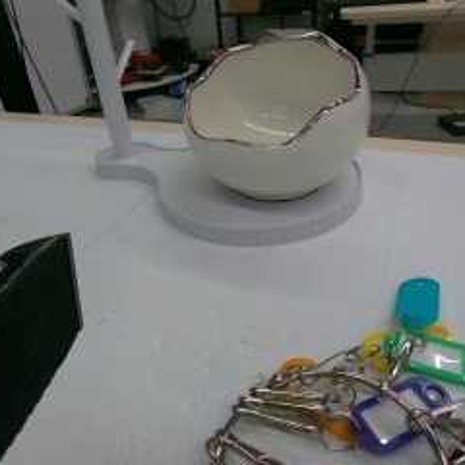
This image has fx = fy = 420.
For my lab report, what is the width of the white bowl at (276, 113)? Roughly is fine.
13 cm.
